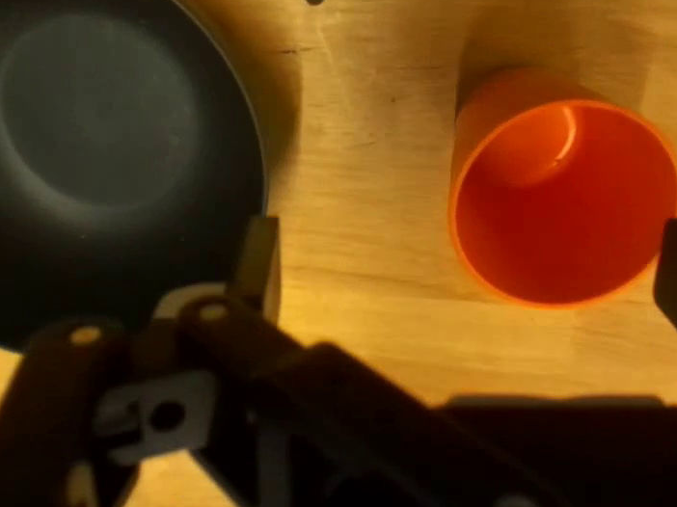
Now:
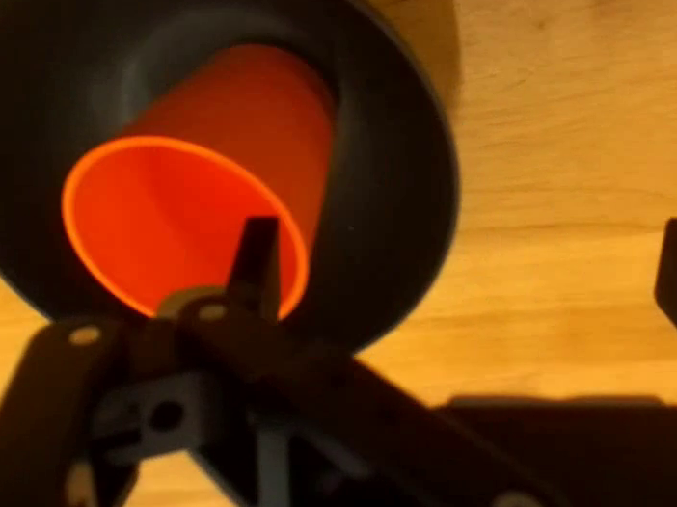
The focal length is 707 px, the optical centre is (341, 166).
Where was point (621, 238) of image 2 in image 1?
[432, 300]
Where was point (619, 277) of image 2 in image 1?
[425, 336]
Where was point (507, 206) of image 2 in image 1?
[341, 252]
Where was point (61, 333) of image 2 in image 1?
on the gripper
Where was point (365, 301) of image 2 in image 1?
hidden
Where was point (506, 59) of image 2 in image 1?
[361, 122]
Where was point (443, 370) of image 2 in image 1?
hidden
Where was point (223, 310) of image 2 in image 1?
on the gripper
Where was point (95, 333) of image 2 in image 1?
on the gripper
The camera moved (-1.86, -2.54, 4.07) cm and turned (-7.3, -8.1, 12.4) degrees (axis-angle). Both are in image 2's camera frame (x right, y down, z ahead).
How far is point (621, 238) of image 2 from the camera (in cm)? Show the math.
Same point in image 1: (432, 300)
Lens distortion: small
With the camera's turn undone = (432, 300) rotated by (7.3, 8.1, -12.4) degrees = (551, 178)
Shift in x = 551 - 621 = -70 px
Pixels from centre = 551 - 341 = 210 px
Depth = (focal length * move right - pixels from centre * move ahead) / shift = (707 * (-1.86) - 210 * 4.07) / (-70) = (-1315.02 - 854.7) / (-70) = -2169.72 / (-70) = 31.0 cm
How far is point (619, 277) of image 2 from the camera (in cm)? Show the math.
Same point in image 1: (425, 336)
Lens distortion: small
With the camera's turn undone = (425, 336) rotated by (7.3, 8.1, -12.4) degrees = (551, 214)
Shift in x = 551 - 619 = -68 px
Pixels from centre = 551 - 341 = 210 px
Depth = (focal length * move right - pixels from centre * move ahead) / shift = (707 * (-1.86) - 210 * 4.07) / (-68) = (-1315.02 - 854.7) / (-68) = -2169.72 / (-68) = 31.9 cm
